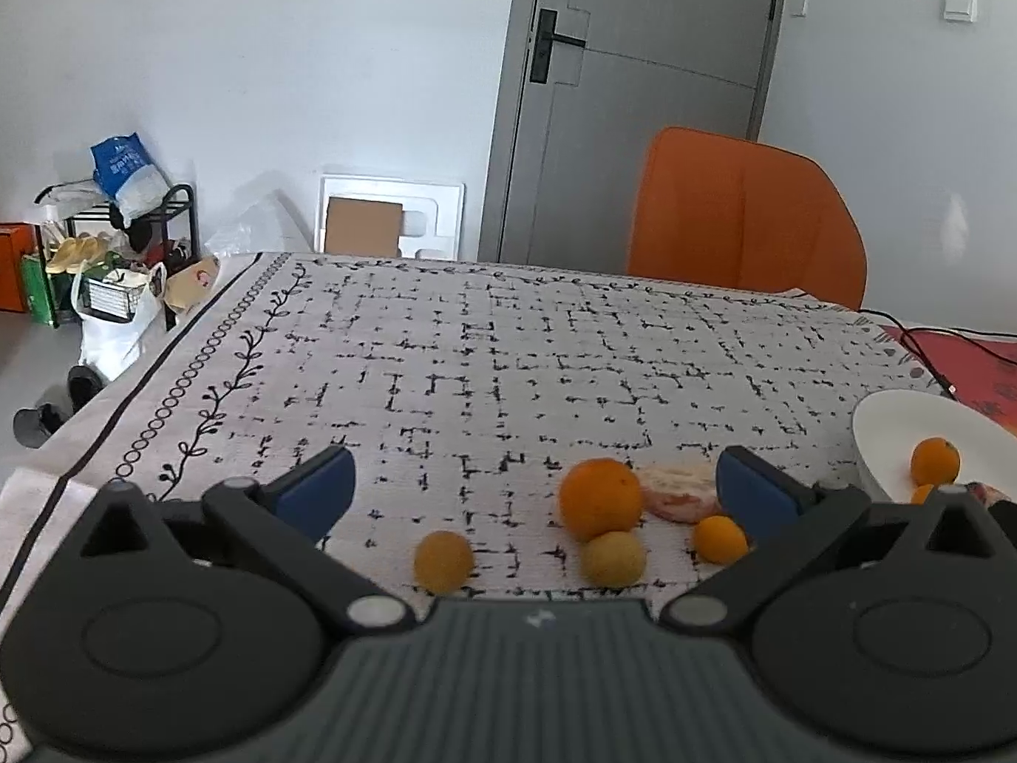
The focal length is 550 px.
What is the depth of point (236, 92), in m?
1.44
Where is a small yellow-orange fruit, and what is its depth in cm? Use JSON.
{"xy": [443, 562], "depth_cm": 20.5}
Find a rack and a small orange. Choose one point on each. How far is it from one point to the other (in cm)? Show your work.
Rack: at (180, 198), depth ≈ 150.8 cm
Small orange: at (599, 498), depth ≈ 23.4 cm
Gap across the image ≈ 130.4 cm
Depth gap = 150.8 − 23.4 = 127.4 cm
Total distance = √(gap across the image² + depth gap²) = √(130.4² + 127.4²) = 182.3 cm
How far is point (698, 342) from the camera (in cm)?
45.5
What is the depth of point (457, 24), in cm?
145.5
